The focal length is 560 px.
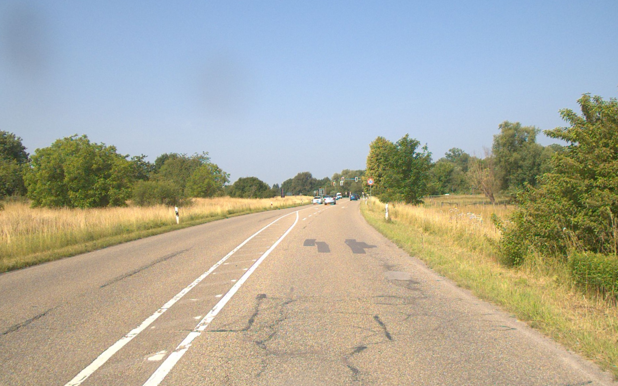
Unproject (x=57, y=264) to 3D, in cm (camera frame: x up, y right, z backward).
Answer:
(-154, -569, -1281)

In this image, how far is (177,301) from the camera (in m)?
8.15

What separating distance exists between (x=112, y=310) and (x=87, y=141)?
51.1 meters

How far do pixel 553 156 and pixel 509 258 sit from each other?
9.84ft

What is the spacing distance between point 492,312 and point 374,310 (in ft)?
5.26

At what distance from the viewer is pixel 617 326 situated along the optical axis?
21.9ft

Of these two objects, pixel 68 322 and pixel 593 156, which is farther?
pixel 593 156

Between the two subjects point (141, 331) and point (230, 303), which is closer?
point (141, 331)

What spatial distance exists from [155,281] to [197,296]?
1776mm

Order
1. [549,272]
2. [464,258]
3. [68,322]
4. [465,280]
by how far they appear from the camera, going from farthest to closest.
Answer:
[464,258]
[549,272]
[465,280]
[68,322]

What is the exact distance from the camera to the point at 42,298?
8278 millimetres

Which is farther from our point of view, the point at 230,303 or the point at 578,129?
the point at 578,129

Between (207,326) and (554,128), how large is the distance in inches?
349

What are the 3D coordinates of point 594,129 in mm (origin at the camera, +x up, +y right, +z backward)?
(1129, 5327, -10435)

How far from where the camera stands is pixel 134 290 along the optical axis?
358 inches

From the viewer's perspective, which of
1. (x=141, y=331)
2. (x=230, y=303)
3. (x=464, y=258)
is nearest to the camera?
(x=141, y=331)

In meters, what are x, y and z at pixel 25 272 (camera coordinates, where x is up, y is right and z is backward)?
(-1.53, -5.74, -11.47)

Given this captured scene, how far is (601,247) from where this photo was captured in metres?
10.6

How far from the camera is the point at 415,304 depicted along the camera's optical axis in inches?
321

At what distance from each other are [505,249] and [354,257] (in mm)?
3605

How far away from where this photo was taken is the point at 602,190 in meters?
9.84

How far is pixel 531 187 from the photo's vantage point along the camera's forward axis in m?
13.5

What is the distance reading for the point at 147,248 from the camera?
54.5ft
